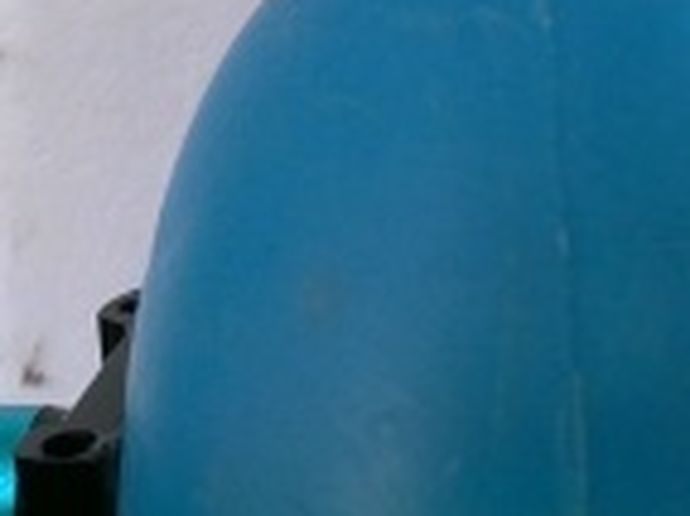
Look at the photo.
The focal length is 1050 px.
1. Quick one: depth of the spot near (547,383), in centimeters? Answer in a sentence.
Seen from the camera, the spot near (547,383) lies at a depth of 6.5 cm.
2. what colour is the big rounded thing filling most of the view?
it's blue.
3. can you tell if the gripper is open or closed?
can't tell from this view
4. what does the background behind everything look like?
a plain whitish surface with some dark marks
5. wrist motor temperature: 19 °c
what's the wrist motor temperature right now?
the wrist motor is at 19 °c.
